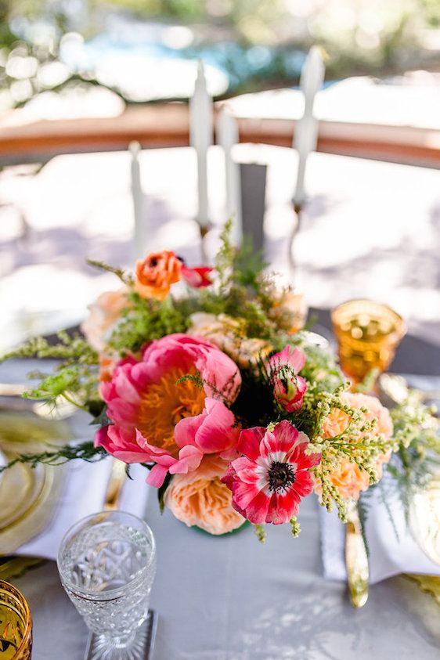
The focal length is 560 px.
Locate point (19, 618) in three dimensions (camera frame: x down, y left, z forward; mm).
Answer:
(261, 181, 508)

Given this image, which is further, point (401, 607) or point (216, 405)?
point (401, 607)

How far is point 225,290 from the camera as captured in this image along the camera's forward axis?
2.42 feet

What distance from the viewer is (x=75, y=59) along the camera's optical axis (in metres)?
4.84

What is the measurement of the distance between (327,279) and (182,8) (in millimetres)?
4503

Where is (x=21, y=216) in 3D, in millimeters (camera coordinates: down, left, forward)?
(-581, 1016, 2883)

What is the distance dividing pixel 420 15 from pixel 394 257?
3.58 m

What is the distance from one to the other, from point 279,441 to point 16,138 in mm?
932

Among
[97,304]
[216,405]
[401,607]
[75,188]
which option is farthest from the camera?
[75,188]

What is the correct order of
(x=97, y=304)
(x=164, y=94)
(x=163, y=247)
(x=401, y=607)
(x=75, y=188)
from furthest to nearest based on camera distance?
(x=164, y=94), (x=75, y=188), (x=163, y=247), (x=97, y=304), (x=401, y=607)

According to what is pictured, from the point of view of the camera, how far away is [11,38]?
155 inches

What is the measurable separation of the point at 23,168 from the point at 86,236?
1.04 m

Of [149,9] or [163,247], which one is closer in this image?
[163,247]

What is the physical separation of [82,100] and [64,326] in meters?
3.77

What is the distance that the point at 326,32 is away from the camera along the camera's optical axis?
5379 mm

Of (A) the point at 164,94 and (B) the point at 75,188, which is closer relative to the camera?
(B) the point at 75,188

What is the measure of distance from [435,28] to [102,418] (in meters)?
5.87

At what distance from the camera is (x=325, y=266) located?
2.69m

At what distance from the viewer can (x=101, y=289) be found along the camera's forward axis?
2492 mm

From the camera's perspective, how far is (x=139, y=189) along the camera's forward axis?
0.99m

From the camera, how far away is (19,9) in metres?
4.18

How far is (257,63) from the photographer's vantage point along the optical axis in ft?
16.6

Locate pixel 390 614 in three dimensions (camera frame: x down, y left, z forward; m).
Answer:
(0.30, -0.18, 0.60)
